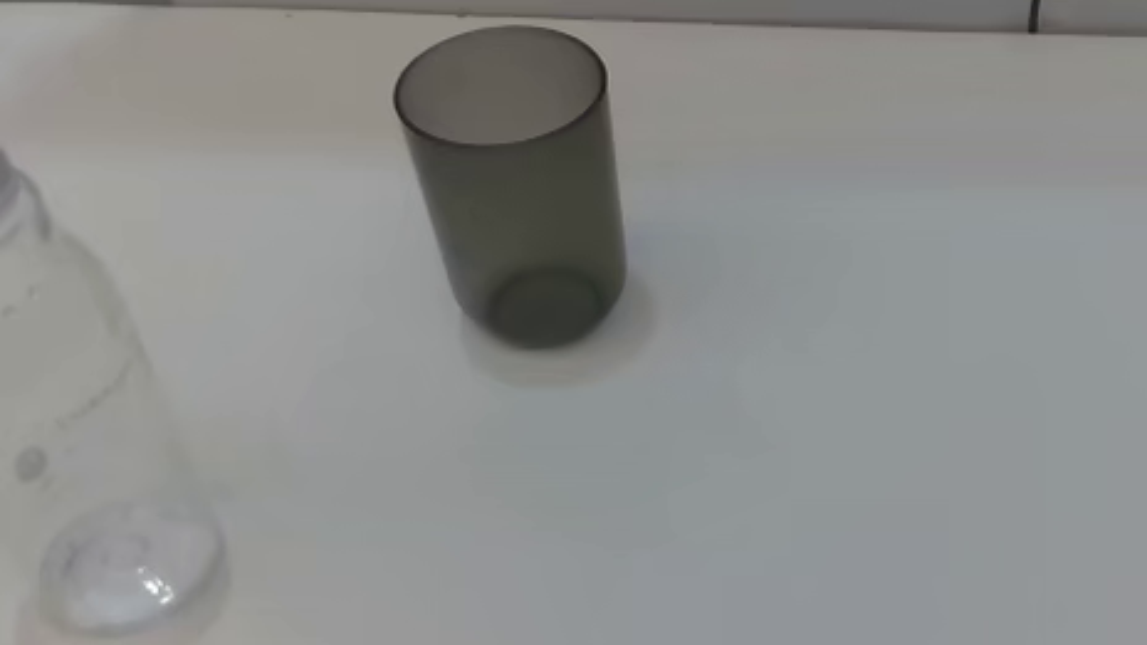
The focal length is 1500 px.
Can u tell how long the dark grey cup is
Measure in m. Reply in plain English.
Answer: 0.107 m or so.
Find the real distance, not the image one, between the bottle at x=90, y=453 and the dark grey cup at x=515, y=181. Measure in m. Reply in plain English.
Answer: Straight line: 0.142 m.
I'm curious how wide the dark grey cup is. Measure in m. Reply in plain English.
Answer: Around 0.062 m across.
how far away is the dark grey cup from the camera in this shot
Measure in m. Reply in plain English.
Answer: The depth is 0.462 m.
